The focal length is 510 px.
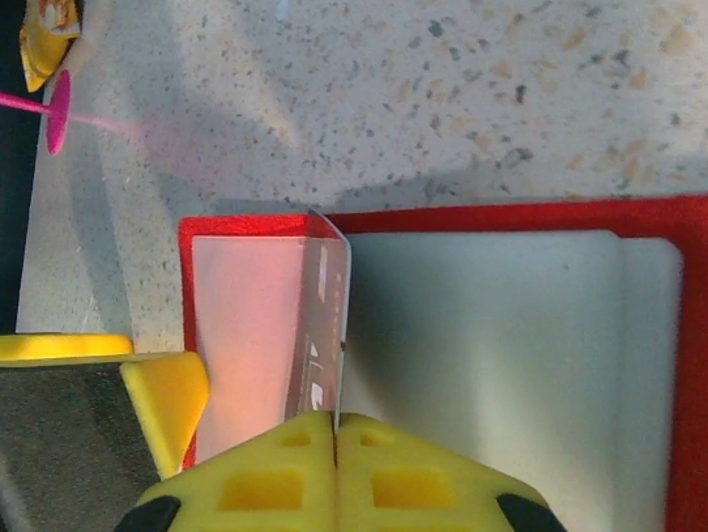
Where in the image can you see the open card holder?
[694,366]

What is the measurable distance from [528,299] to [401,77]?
6.2 centimetres

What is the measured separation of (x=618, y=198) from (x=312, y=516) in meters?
0.07

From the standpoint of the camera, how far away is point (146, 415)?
132mm

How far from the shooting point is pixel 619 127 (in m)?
0.08

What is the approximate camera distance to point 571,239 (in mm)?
83

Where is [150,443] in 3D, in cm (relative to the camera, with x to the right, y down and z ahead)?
(-5.3, 4.7, 13.2)

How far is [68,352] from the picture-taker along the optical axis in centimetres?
22.3

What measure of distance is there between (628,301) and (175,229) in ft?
0.59

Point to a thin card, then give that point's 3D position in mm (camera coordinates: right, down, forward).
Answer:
[325,313], at (-6, 10, 115)

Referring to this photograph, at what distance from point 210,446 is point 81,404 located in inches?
2.10

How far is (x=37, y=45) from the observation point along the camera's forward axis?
1.416ft

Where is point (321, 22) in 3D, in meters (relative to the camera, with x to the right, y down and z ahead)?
(-0.009, -0.071, 0.146)

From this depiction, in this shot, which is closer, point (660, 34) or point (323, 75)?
point (660, 34)

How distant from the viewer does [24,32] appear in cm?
45.3

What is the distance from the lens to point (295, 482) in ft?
0.23

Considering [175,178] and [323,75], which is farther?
[175,178]

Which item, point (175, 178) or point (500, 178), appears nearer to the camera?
point (500, 178)

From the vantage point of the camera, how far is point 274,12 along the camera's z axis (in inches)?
6.56
